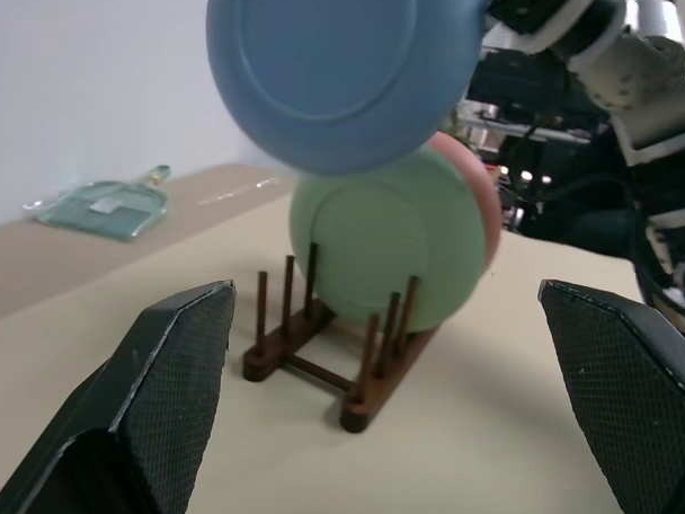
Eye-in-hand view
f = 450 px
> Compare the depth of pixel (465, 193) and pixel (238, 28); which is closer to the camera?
pixel (238, 28)
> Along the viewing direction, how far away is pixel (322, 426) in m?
0.329m
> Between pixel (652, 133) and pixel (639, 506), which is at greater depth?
pixel (652, 133)
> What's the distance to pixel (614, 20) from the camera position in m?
0.264m
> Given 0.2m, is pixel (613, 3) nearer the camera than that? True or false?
false
